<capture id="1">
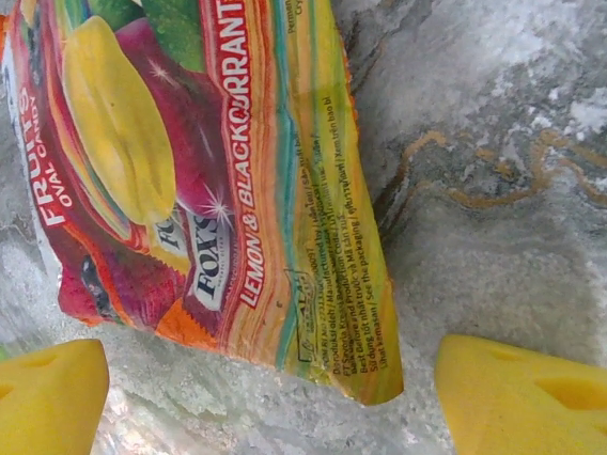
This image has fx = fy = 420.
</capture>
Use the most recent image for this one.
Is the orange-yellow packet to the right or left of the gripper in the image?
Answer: Left
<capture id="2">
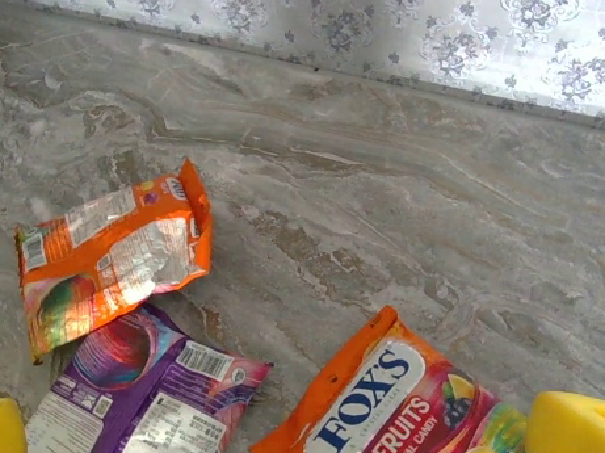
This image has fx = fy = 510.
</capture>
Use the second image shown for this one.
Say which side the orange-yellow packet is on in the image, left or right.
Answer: Right
